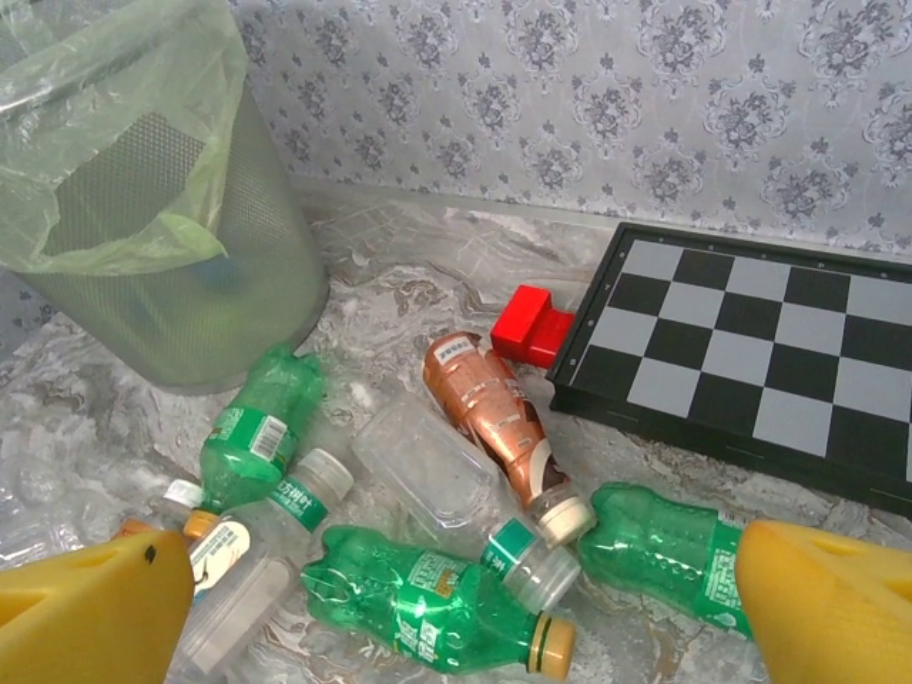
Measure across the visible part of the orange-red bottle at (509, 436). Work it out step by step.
True size ≈ 4.2 cm
Edges: (487, 453), (537, 417)
Apparent size = sqrt((537 - 487)^2 + (453 - 417)^2) = 62 px
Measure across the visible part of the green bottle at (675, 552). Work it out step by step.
True size ≈ 5.4 cm
Edges: (660, 598), (692, 506)
Apparent size = sqrt((692 - 660)^2 + (598 - 506)^2) = 97 px
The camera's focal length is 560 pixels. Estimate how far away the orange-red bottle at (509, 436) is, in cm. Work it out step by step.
Depth = focal length * true size / apparent size = 560 * 4.2 / 62 = 37.9 cm
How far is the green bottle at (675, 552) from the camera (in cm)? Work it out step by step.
Depth = focal length * true size / apparent size = 560 * 5.4 / 97 = 31.2 cm
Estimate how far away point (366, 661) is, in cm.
34.5
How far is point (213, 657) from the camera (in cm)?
35.8
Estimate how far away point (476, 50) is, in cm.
51.5
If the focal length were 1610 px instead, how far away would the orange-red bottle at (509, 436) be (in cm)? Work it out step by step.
Depth = focal length * true size / apparent size = 1610 * 4.2 / 62 = 109.1 cm
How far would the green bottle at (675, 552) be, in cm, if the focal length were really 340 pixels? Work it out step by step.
Depth = focal length * true size / apparent size = 340 * 5.4 / 97 = 18.9 cm
